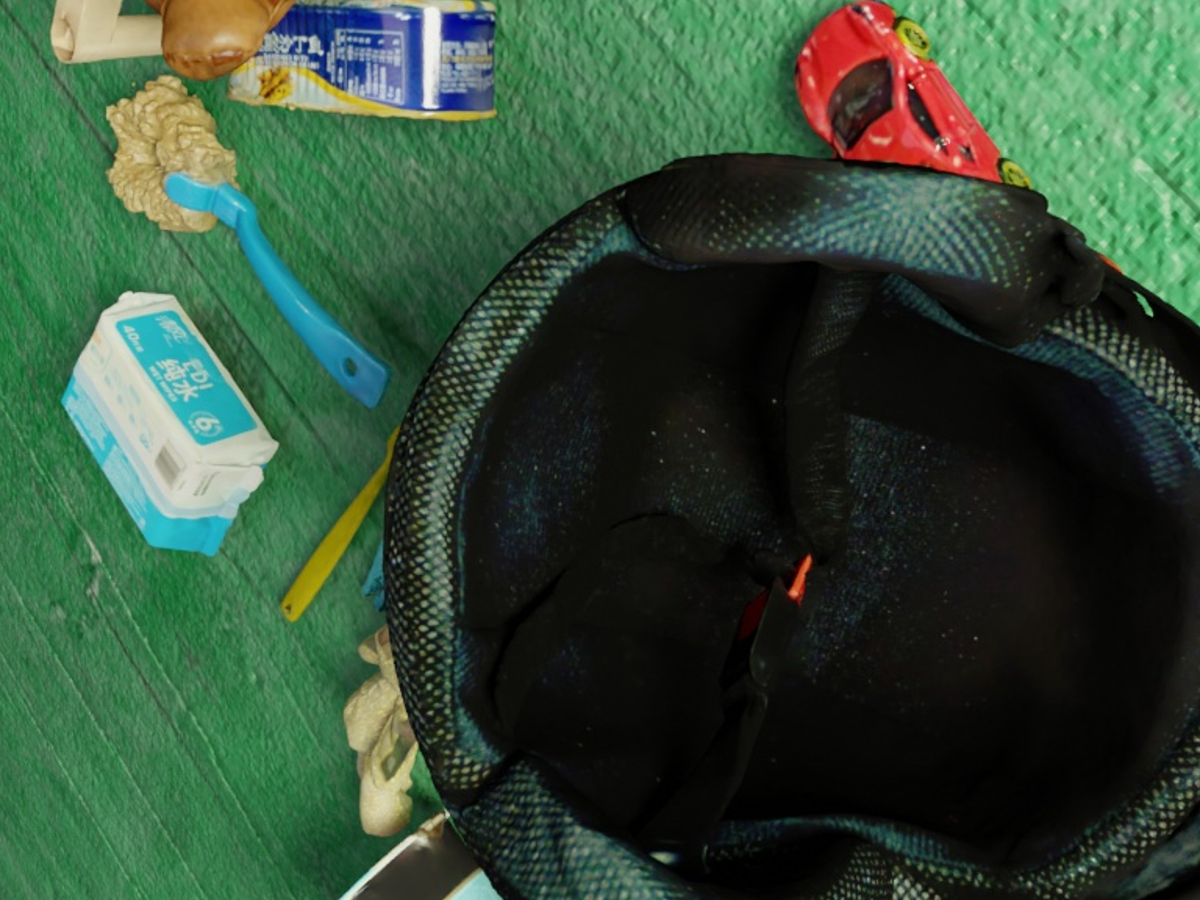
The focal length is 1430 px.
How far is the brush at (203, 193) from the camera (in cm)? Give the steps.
Edge pixels: (146, 83), (371, 407)
True size parallel to the image plane: about 20.4 cm
Apparent size = sqrt((371 - 146)^2 + (407 - 83)^2) = 394 px
Distance from the camera = focal length * true size / apparent size = 1430 * 20.4 / 394 = 74.0 cm
